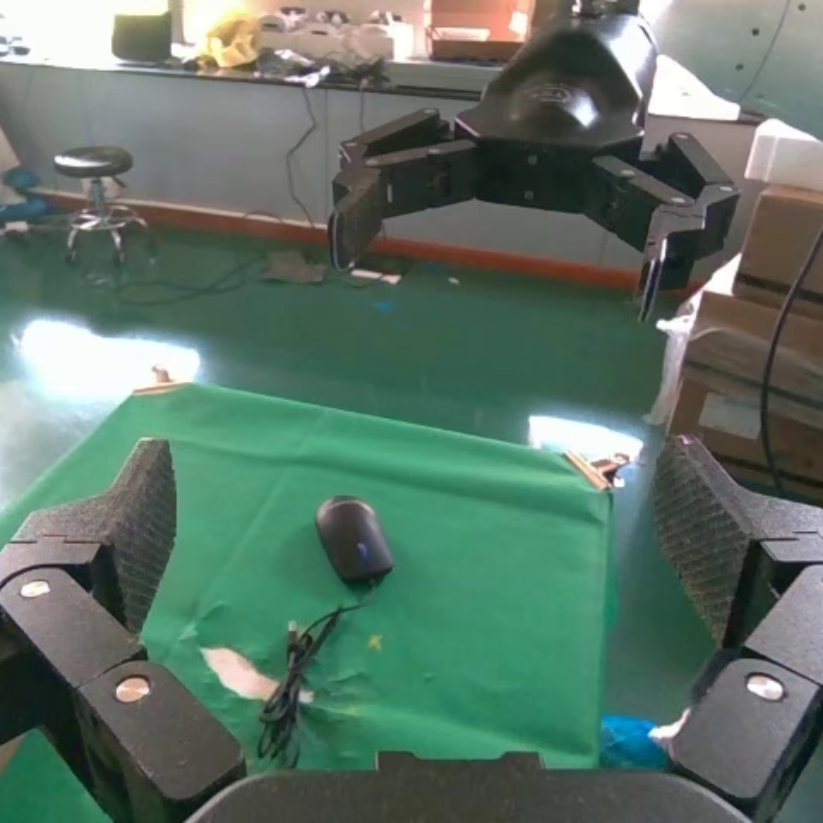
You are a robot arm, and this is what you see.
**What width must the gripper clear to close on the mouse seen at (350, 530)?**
0.059 metres

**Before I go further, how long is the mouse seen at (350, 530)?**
0.089 metres

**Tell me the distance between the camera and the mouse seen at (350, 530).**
0.709 metres

